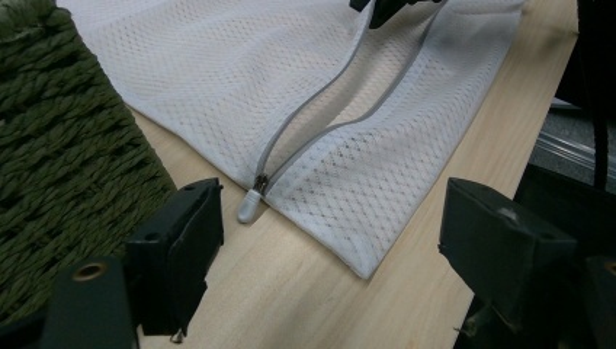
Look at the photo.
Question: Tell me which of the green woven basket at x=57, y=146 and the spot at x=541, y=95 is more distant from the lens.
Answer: spot at x=541, y=95

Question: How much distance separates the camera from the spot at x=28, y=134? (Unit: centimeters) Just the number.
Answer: 10.8

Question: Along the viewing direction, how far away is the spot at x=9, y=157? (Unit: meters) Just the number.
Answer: 0.107

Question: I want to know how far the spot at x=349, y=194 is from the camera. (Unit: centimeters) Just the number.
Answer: 20.0

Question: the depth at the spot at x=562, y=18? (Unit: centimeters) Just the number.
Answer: 35.1

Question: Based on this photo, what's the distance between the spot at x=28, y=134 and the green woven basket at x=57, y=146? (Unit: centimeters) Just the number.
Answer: 1.0

